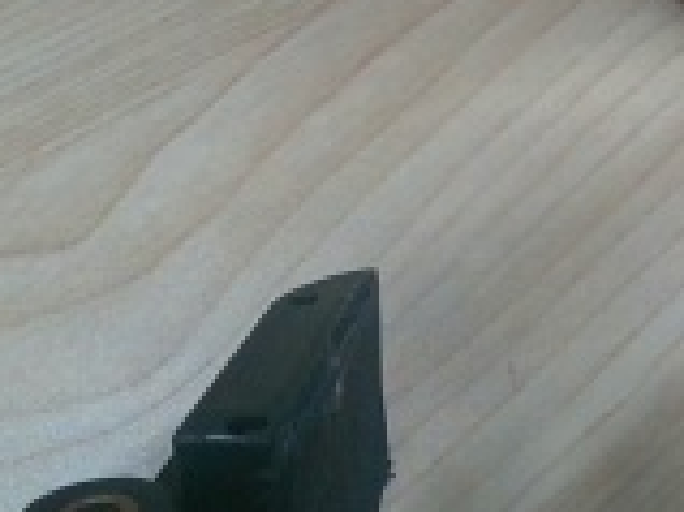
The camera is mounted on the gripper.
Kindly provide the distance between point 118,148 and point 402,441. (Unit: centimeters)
~6.5cm

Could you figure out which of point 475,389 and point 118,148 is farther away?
point 118,148

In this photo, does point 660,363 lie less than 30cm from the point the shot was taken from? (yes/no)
yes

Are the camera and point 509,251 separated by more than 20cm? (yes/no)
no

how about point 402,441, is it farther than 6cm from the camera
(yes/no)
yes

